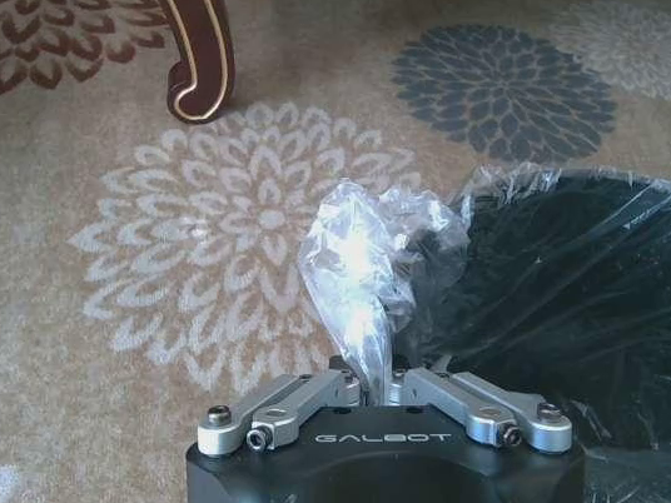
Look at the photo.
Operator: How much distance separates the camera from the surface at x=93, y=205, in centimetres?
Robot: 60.4 centimetres.
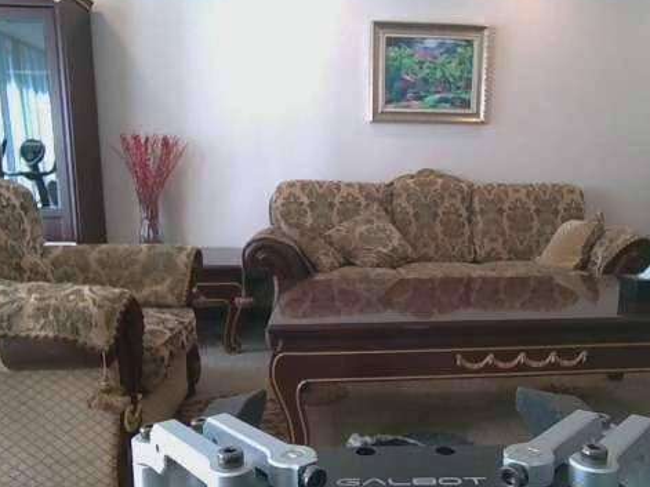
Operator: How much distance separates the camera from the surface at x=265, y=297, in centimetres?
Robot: 345.4 centimetres.
